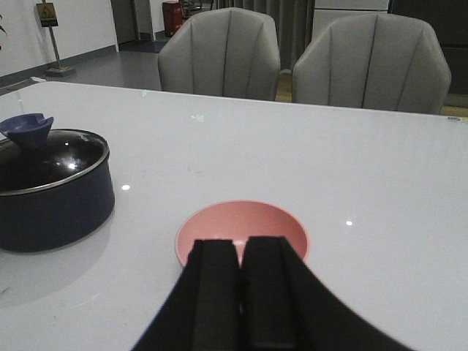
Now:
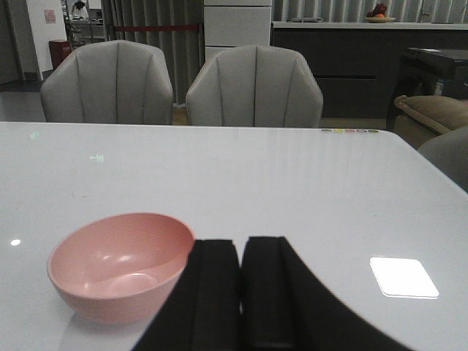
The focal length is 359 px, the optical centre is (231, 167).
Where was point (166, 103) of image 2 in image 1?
[272, 74]
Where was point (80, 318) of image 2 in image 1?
hidden
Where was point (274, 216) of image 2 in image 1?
[386, 216]
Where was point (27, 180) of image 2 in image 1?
[150, 150]
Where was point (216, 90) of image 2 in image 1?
[325, 62]
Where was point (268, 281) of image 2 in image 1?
on the gripper
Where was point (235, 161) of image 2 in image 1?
[344, 147]
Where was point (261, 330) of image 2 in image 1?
on the gripper
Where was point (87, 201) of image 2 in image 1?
[200, 176]
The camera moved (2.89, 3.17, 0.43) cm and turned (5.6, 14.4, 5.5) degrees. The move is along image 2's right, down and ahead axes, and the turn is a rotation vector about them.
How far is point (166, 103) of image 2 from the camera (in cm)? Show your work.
Match in image 1: (272, 74)
Lens distortion: small
Without the rotation = (272, 74) rotated by (-5.6, -14.4, -5.5) degrees = (174, 111)
Parallax in x = 174 - 166 = 8 px, too small to triangulate
Depth by eye ≈ 128.1 cm
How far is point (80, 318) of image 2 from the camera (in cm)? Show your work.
Match in image 1: hidden, so can't triangulate
Depth by eye ≈ 34.1 cm
